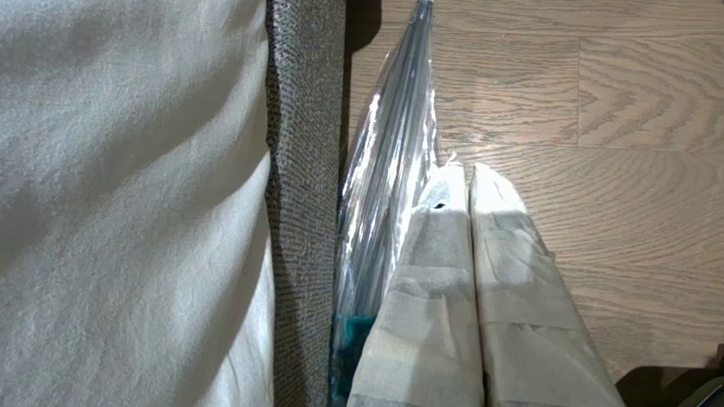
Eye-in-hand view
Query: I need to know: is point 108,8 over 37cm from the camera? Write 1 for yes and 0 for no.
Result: 0
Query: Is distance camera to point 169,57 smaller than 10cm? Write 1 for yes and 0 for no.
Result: 0
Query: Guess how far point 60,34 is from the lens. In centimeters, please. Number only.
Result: 14.8
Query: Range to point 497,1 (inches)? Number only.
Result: 25.1
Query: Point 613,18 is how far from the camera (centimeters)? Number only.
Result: 62.0
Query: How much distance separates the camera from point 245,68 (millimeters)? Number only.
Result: 264
